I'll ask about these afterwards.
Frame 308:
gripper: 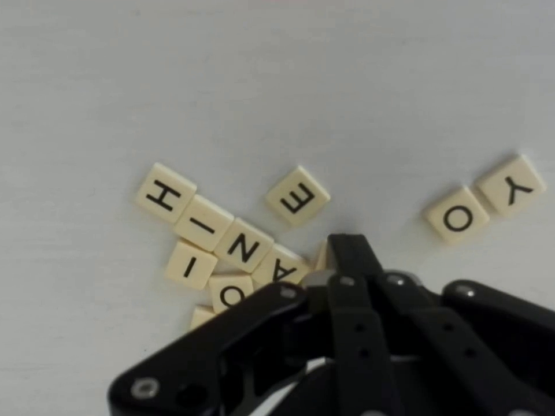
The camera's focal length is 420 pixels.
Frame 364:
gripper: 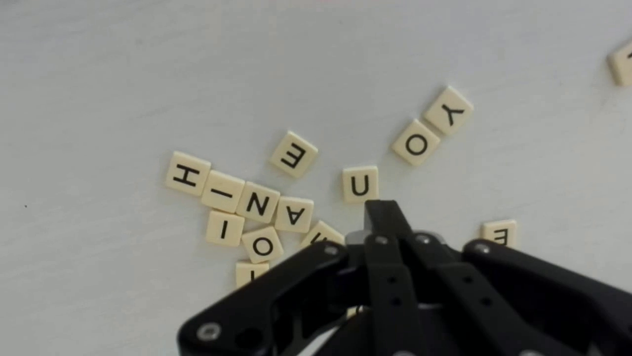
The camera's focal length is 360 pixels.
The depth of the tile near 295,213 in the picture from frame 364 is 0.189 m.
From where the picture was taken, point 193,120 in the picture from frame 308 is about 0.156 m away.
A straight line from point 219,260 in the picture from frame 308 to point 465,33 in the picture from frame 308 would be 0.123 m long.
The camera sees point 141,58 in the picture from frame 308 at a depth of 0.148 m.
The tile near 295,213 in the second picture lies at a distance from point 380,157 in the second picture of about 0.053 m.
